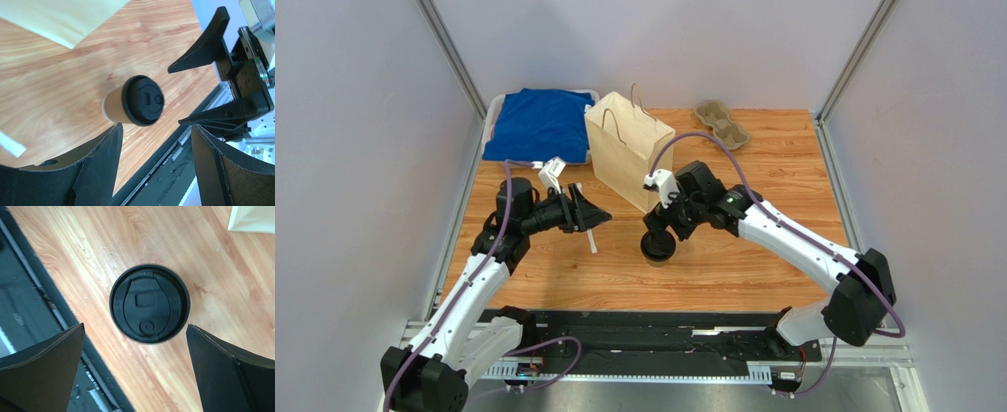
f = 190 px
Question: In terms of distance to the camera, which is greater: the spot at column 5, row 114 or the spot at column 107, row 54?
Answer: I'd go with the spot at column 107, row 54.

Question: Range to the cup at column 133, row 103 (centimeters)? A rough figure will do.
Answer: It's about 30 cm away.

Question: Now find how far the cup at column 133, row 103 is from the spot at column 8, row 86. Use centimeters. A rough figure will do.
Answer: I'd say 18 cm.

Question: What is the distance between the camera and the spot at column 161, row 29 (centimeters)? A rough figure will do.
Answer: It's roughly 54 cm from the lens.

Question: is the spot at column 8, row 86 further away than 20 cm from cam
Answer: yes

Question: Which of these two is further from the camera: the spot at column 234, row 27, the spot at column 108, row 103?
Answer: It would be the spot at column 234, row 27.

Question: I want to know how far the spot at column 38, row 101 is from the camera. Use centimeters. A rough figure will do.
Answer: 30 cm.

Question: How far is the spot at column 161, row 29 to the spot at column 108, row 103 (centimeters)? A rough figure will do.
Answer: That's roughly 31 cm.

